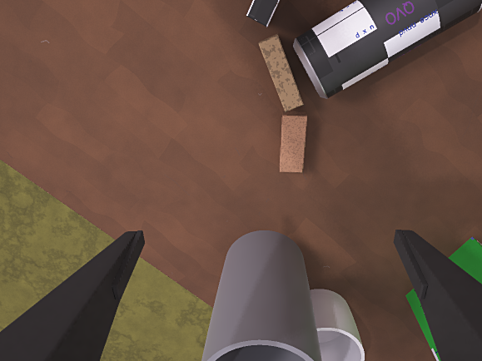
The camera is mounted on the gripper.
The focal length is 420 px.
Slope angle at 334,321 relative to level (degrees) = 89
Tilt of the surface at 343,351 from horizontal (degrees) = 87
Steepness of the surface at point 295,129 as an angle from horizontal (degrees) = 0
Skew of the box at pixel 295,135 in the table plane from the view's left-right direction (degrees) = 89
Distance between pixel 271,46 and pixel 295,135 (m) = 0.077
